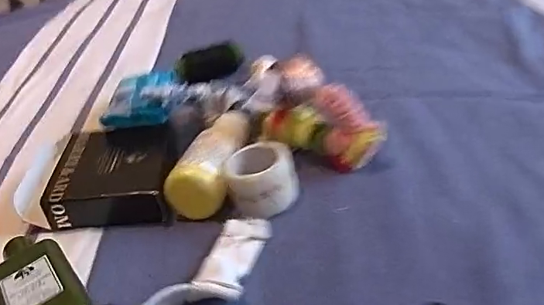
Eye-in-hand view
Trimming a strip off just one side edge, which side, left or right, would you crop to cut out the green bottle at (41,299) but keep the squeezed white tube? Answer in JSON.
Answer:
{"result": "left"}
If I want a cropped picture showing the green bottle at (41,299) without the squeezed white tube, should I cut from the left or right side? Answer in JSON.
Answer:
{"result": "right"}
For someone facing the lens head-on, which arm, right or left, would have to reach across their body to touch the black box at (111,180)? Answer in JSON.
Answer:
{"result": "left"}
